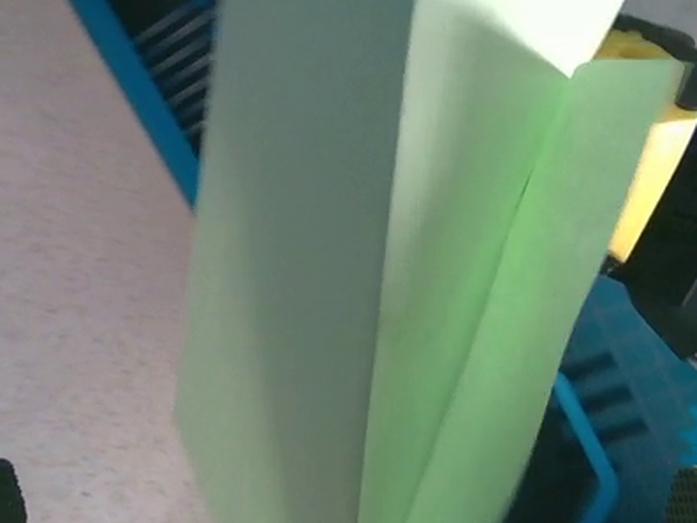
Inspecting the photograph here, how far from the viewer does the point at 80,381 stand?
0.477m

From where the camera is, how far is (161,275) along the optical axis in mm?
604

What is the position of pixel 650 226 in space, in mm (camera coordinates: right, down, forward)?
(89, -10, 202)

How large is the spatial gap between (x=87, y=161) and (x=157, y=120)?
0.149 meters

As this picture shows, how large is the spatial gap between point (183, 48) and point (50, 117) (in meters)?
0.215

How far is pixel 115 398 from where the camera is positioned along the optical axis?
0.498m

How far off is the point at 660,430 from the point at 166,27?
0.680 metres

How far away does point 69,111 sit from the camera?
58.3 centimetres

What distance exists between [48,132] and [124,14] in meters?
0.247

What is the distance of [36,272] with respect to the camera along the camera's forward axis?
0.480 metres

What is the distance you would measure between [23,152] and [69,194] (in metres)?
0.047

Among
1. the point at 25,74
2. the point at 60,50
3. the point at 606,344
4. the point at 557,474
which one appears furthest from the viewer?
the point at 557,474

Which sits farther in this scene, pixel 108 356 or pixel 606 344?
pixel 606 344

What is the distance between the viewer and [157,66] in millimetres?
741

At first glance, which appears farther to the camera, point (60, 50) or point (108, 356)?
point (60, 50)

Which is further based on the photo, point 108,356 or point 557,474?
point 557,474

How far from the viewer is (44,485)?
0.419 m

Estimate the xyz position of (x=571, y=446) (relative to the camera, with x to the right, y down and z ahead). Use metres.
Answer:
(0.246, 0.204, 0.767)

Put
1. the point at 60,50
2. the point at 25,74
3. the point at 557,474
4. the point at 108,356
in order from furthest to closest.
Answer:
the point at 557,474, the point at 60,50, the point at 25,74, the point at 108,356

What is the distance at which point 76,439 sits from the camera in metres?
0.454

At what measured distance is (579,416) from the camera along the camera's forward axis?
0.752 metres

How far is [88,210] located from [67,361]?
13.8cm

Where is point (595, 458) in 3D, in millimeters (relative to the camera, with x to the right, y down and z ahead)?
(272, 217, 765)
